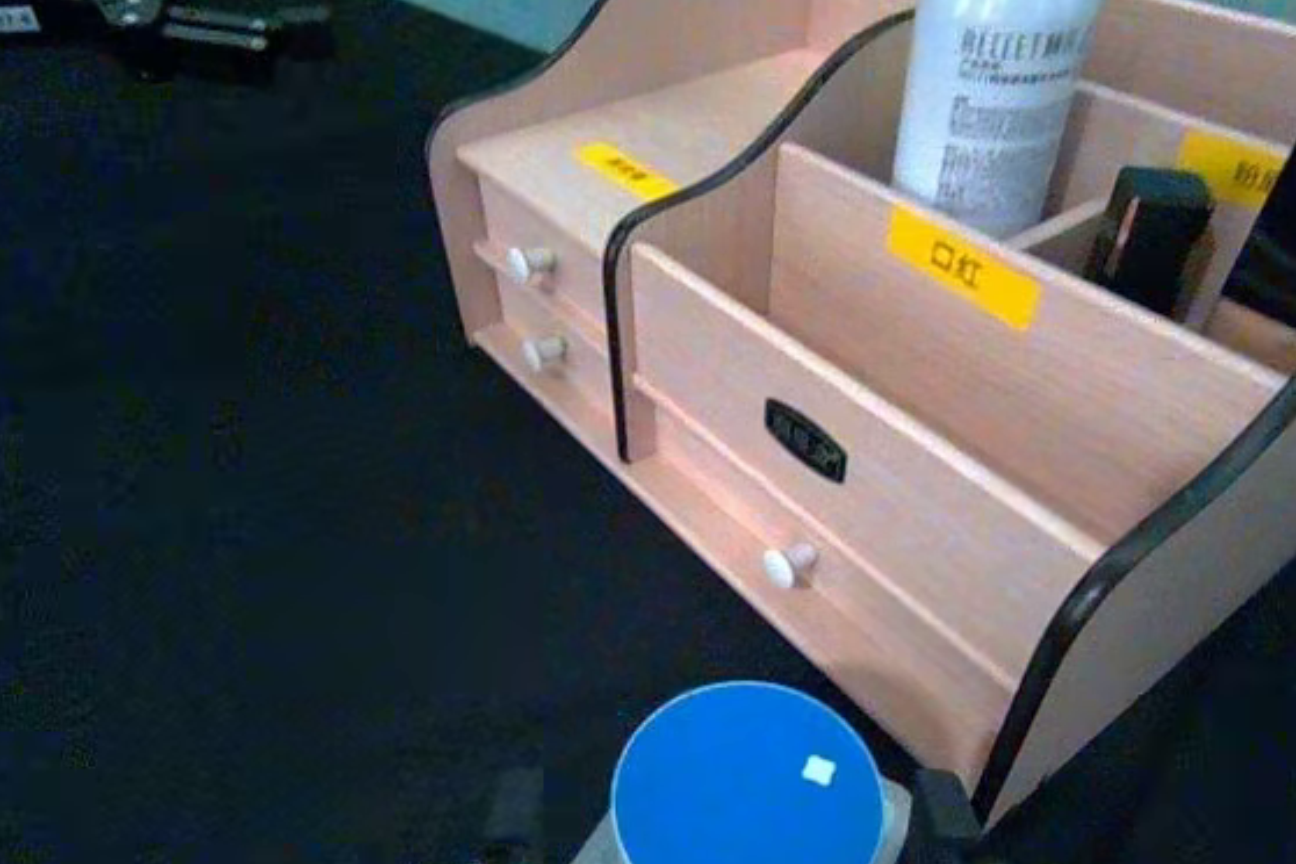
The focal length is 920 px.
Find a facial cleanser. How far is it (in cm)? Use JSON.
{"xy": [999, 80], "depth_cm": 22.6}
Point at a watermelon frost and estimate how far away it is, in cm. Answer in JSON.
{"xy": [744, 814], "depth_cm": 17.5}
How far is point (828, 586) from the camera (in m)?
0.269
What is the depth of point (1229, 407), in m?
0.198
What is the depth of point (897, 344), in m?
0.275
